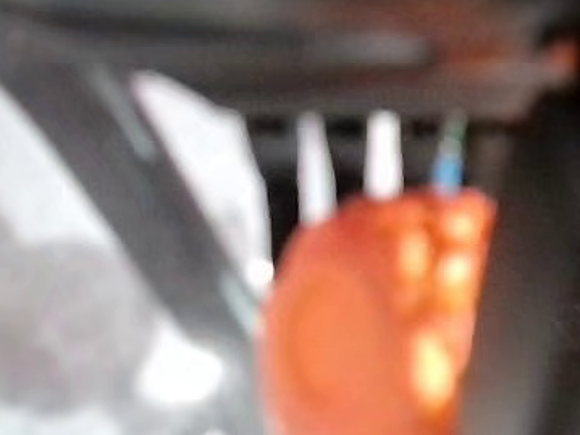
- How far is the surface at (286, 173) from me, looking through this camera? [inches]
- around 5.4 in
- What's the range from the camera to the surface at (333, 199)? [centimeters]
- around 15.3 cm
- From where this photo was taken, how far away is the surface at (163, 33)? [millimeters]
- around 61 mm
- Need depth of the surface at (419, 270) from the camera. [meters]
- around 0.113 m
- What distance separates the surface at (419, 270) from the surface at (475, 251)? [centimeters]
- around 1.5 cm
